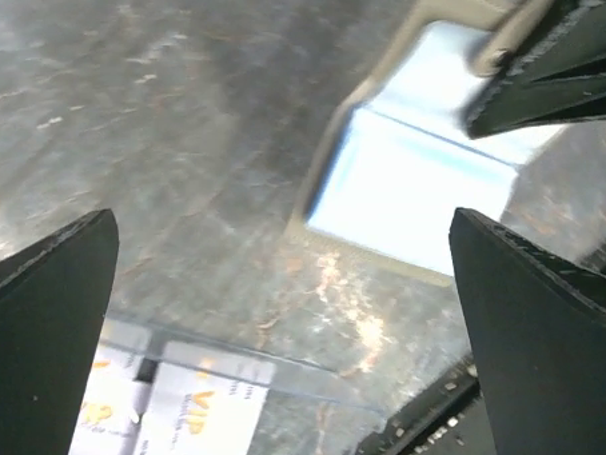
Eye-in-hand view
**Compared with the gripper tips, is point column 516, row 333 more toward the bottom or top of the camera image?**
Point column 516, row 333 is nearer the bottom of the camera image than the gripper tips.

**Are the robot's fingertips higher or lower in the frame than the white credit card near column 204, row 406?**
The robot's fingertips are higher in the frame.

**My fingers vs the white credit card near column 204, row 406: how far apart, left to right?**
Approximately 5.0 centimetres to the left.

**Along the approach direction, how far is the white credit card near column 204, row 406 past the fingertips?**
Approximately 2.3 centimetres.

